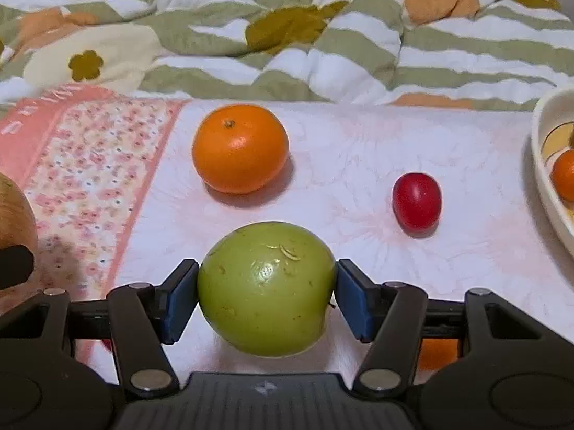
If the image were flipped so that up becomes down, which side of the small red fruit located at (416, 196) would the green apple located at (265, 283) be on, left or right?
left

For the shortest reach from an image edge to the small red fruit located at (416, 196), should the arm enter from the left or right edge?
right

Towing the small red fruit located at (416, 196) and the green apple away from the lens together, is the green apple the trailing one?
yes

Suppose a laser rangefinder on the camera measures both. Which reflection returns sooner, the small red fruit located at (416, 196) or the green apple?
the green apple

